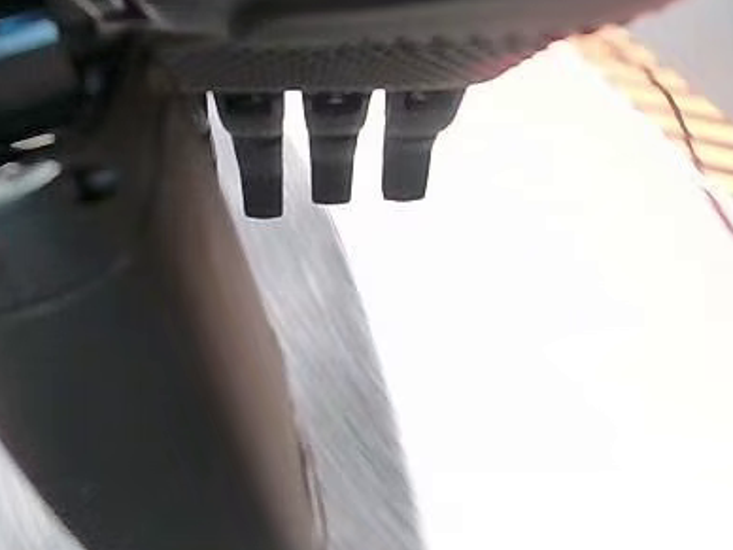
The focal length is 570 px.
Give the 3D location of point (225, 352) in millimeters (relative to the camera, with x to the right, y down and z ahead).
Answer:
(-17, 9, 67)

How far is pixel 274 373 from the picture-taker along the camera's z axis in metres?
0.087

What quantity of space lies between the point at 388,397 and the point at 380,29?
42.2cm

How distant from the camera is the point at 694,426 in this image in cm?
41.6

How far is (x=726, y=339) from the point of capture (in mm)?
450

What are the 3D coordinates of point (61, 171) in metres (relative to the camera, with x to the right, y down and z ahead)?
(-0.027, -0.009, 0.047)

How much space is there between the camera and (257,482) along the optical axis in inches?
3.07

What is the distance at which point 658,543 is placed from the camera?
379mm

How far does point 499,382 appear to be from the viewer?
0.452 metres

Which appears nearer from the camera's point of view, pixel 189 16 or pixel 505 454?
pixel 189 16

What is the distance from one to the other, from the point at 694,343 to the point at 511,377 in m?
0.126

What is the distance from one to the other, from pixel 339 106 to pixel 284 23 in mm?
68

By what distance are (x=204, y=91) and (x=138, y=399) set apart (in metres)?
0.039

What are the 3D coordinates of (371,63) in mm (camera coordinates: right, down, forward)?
(0, -24, 64)

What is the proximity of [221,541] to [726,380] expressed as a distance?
0.438 metres

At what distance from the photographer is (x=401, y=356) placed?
478 millimetres

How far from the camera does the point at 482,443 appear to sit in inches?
16.82

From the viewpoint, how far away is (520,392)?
1.465 ft

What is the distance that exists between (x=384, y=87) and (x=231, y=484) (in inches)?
2.17

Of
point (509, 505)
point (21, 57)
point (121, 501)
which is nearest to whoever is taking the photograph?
point (21, 57)

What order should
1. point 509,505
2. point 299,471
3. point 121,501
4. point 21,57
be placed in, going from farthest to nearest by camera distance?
point 509,505, point 299,471, point 121,501, point 21,57

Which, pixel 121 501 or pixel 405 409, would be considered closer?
pixel 121 501

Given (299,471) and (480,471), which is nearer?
(299,471)
